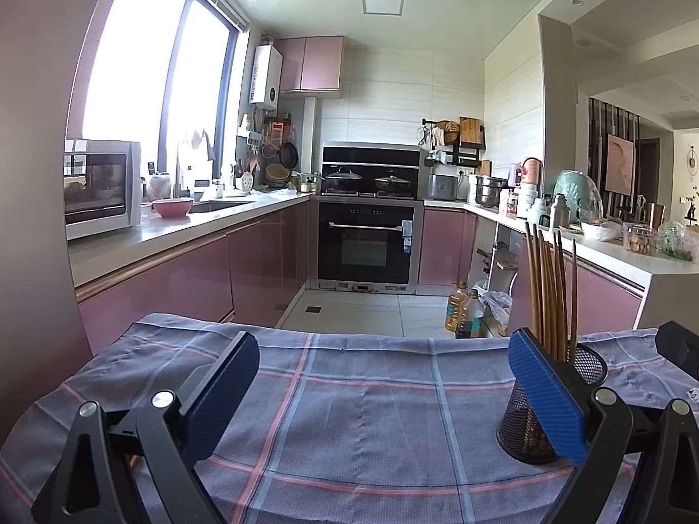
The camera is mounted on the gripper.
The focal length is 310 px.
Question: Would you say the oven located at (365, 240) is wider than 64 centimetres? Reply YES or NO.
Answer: YES

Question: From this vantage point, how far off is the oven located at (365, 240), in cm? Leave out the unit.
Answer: 248

